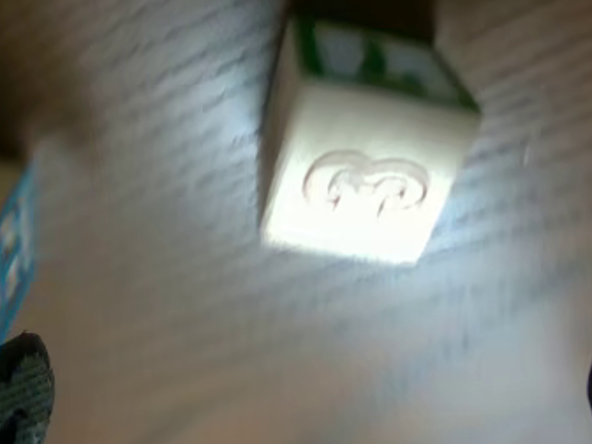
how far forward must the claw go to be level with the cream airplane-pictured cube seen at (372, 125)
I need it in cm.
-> 1.1 cm.
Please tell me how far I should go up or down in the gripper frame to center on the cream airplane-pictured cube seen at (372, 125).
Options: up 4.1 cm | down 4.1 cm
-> up 4.1 cm
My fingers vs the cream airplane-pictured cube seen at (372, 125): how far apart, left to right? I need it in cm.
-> Right 1.0 cm.
